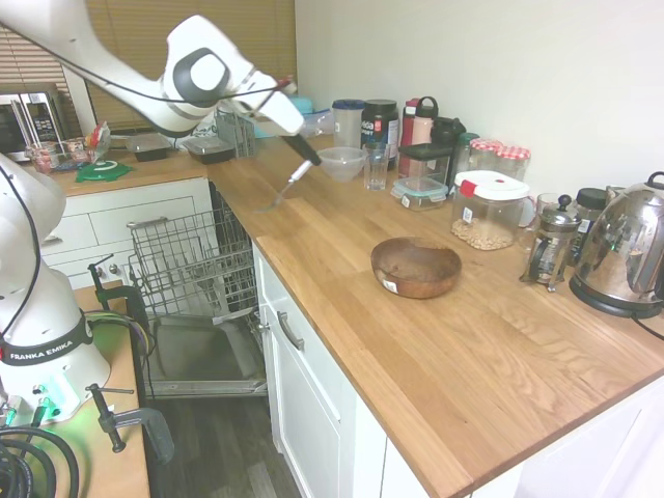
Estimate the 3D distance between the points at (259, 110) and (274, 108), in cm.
3.0
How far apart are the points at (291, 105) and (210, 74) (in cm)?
14.6
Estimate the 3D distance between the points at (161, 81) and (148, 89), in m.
0.041
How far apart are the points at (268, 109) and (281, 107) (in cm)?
2.5
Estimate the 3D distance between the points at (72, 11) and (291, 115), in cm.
34.4
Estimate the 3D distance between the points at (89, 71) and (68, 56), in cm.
3.5
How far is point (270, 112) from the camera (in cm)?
72.1
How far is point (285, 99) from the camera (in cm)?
72.5
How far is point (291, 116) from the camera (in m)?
0.733
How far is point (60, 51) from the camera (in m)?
0.600
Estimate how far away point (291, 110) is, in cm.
73.1
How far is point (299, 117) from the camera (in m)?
0.739
